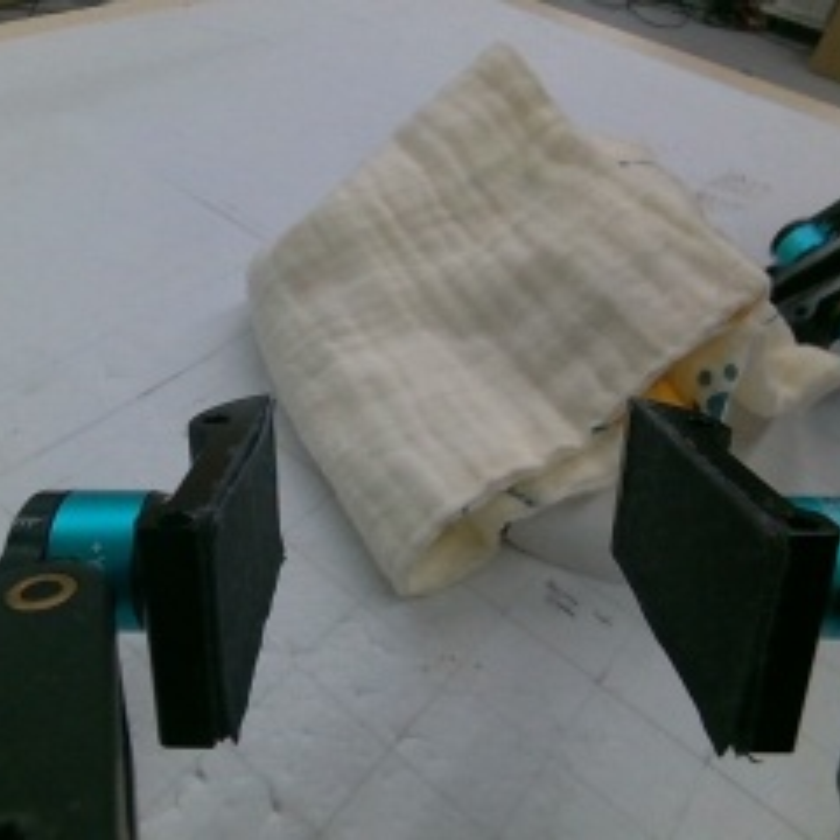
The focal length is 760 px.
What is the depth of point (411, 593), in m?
0.163
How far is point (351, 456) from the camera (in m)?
0.171
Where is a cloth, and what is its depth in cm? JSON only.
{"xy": [505, 285], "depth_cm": 17.9}
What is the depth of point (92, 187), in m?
0.263
